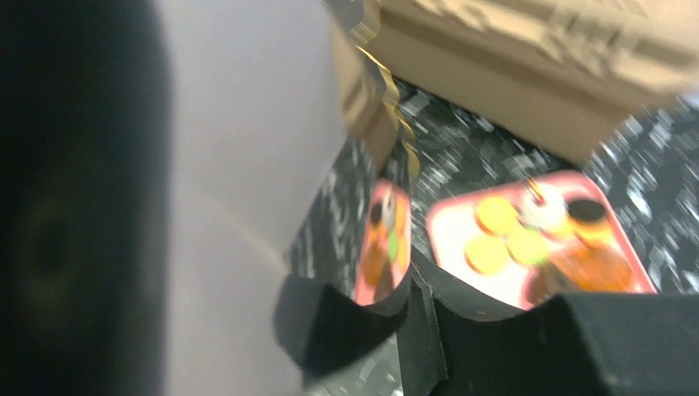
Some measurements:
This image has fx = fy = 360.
Could you check which is nearer to the camera, the surface at 559,63 or the surface at 394,378?
The surface at 559,63
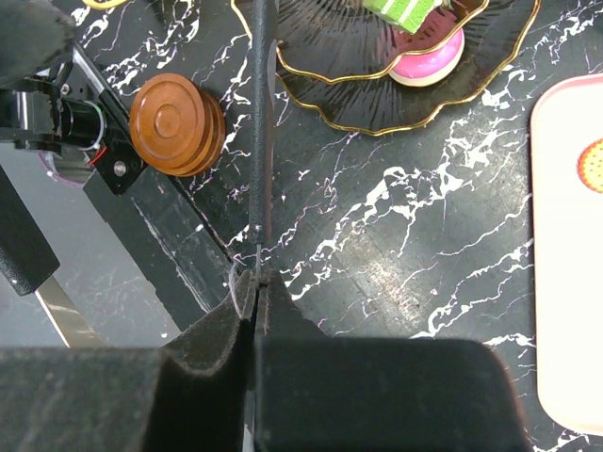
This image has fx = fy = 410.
Could you check which is nearer to the camera, the surface at 548,218 or the surface at 156,235?
The surface at 548,218
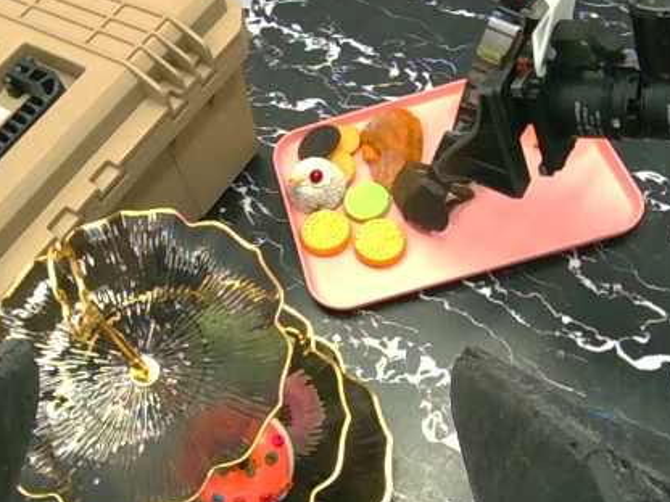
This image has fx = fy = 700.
Could you check which is nearer to the camera, the surface at 371,354 or the surface at 380,156?
The surface at 371,354
